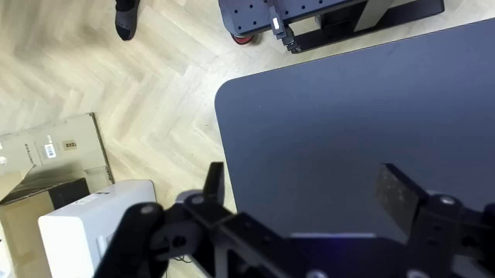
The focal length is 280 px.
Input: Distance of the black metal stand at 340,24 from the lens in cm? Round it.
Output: 112
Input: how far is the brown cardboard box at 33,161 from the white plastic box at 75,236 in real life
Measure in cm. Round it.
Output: 91
